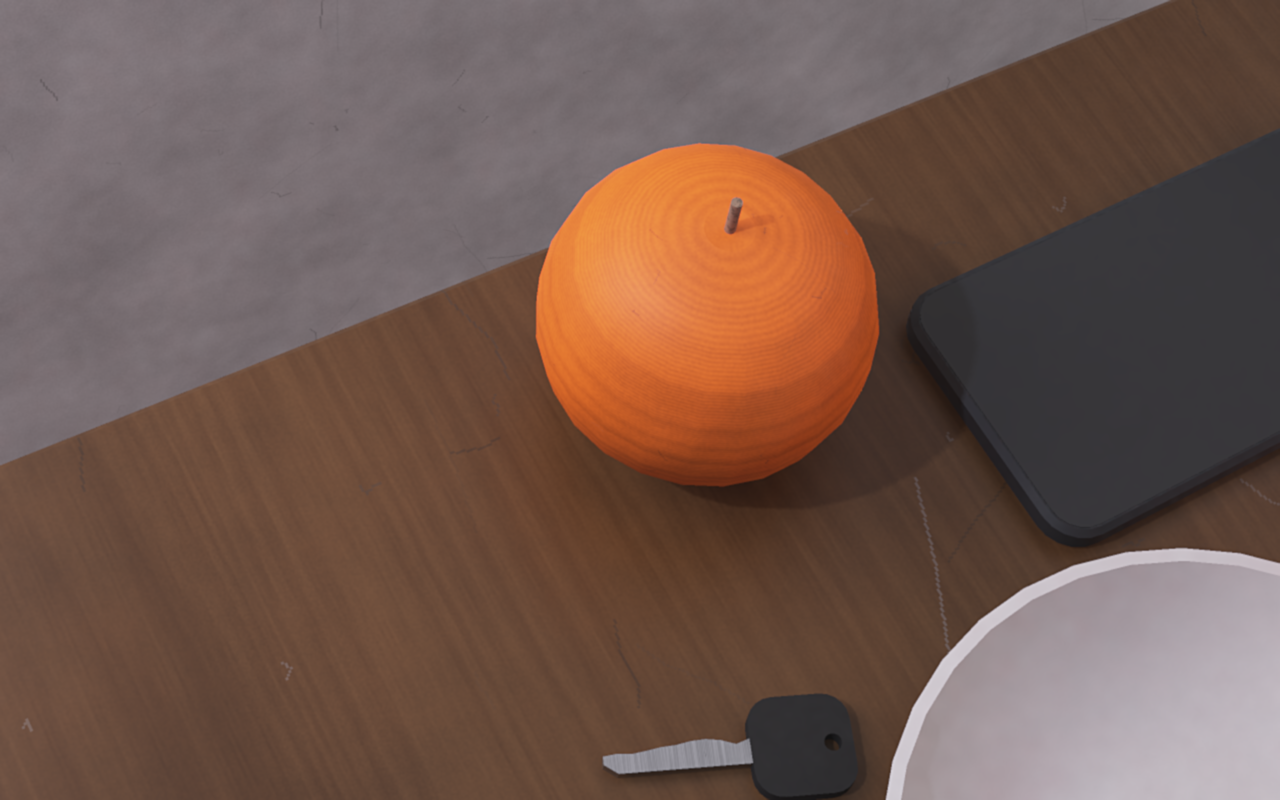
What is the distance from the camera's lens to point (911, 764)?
45.5 centimetres

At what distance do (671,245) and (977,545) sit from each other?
4.35 inches

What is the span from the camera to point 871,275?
0.485m

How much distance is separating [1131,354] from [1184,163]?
0.068 meters

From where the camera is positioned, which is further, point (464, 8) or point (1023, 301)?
point (464, 8)

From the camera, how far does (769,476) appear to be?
517 millimetres

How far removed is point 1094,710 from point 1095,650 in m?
0.014

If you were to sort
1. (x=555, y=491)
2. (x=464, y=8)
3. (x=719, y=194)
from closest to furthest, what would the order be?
(x=719, y=194)
(x=555, y=491)
(x=464, y=8)

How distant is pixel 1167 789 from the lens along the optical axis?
19.12 inches

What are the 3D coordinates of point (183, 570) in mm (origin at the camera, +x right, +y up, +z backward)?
(-101, -38, -489)

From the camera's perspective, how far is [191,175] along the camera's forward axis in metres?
0.867

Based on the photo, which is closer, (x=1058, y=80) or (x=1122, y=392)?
(x=1122, y=392)

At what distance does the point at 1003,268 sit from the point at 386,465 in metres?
0.159

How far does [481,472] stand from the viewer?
50.9 centimetres

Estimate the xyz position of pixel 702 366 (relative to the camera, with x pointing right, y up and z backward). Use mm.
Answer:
(13, 7, -459)

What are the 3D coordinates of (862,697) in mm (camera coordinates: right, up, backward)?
(50, -66, -493)

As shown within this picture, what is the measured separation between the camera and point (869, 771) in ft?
1.589

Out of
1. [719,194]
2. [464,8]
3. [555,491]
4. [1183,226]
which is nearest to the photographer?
[719,194]

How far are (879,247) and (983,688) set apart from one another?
0.127 m

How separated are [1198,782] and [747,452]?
12.5 centimetres

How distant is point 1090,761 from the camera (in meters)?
0.487

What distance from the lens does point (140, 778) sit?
1.528 feet
